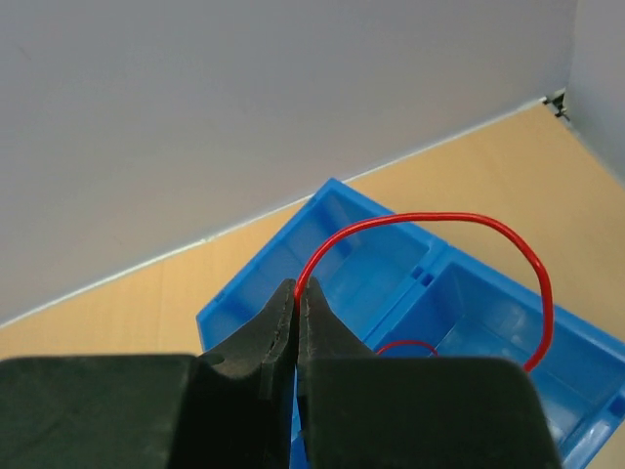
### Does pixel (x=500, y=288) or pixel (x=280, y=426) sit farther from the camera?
pixel (x=500, y=288)

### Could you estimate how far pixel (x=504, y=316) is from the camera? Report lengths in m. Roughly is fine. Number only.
0.32

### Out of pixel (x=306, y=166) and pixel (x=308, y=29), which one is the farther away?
pixel (x=306, y=166)

